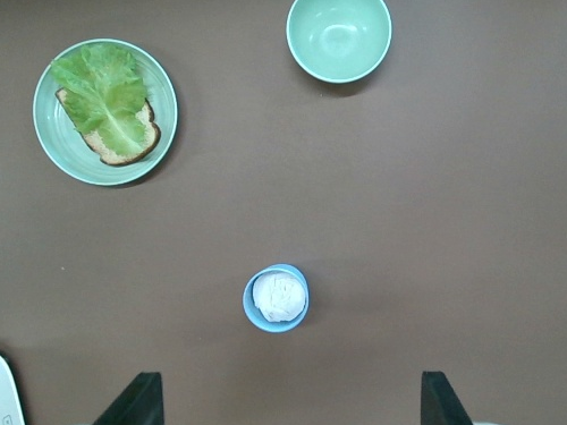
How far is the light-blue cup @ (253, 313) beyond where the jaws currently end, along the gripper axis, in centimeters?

around 36.9 cm

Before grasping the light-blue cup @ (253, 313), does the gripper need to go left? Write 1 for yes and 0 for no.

1

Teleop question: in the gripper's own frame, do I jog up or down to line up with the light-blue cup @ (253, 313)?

down

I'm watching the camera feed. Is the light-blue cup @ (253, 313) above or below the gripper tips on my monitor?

above

